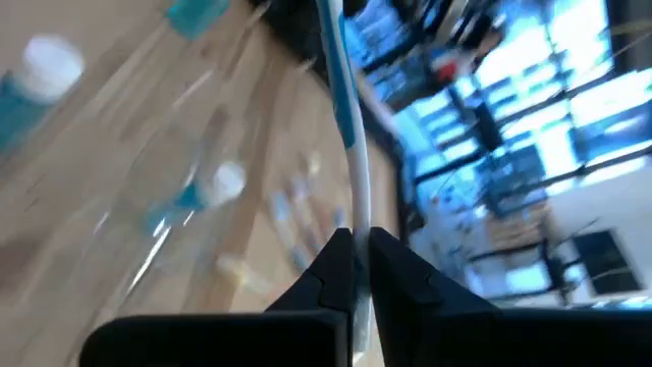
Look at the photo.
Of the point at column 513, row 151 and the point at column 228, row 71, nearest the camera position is the point at column 228, row 71.
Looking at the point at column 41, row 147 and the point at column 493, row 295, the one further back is the point at column 493, row 295.
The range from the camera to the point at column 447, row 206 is 4.06 meters.
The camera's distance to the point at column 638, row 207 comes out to 3.14 meters.
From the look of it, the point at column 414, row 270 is 0.07 meters from the camera.
